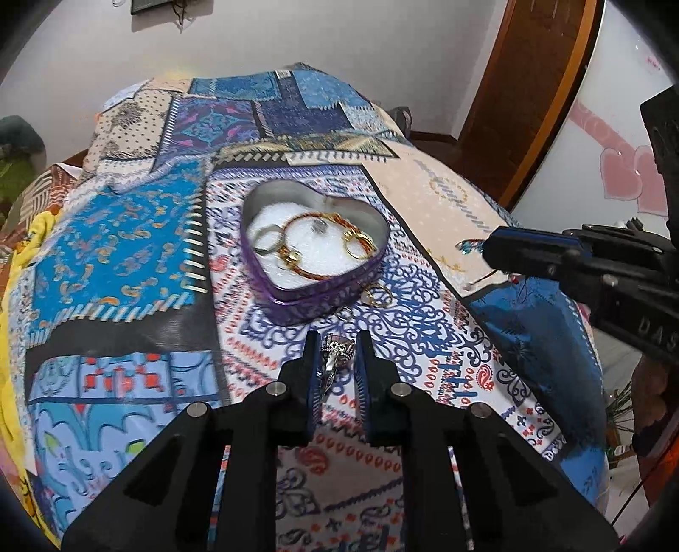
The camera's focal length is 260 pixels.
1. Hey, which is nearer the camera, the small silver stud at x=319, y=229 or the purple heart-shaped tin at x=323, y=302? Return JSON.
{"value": "purple heart-shaped tin"}
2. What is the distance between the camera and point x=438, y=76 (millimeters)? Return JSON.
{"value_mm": 1380}
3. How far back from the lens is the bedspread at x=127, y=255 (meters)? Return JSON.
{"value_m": 0.161}
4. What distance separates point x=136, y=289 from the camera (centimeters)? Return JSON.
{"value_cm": 14.5}
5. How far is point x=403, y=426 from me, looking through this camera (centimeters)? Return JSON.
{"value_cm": 6.6}
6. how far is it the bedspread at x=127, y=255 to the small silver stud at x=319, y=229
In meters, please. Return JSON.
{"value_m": 0.161}
